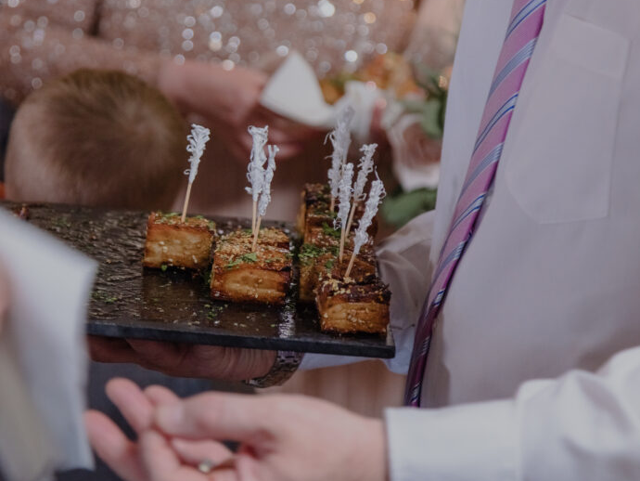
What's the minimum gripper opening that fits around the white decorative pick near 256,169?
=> 0.4 in.
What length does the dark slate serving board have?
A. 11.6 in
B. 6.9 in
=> A. 11.6 in
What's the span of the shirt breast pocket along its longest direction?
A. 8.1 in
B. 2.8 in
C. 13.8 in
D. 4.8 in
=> D. 4.8 in
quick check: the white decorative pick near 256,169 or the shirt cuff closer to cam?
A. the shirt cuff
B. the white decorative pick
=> A. the shirt cuff
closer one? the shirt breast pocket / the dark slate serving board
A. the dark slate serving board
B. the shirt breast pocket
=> B. the shirt breast pocket
